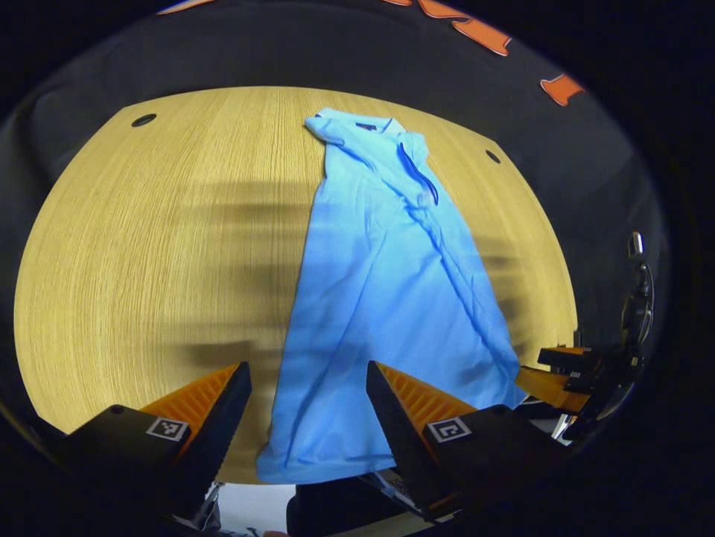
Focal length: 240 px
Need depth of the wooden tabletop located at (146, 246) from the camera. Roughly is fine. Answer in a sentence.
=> The depth at the wooden tabletop located at (146, 246) is 179 millimeters.
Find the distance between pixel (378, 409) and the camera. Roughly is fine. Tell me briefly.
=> Along the camera's viewing axis, pixel (378, 409) is 119 millimeters out.
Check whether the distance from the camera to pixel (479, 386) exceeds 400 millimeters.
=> No
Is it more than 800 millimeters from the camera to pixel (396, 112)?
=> No
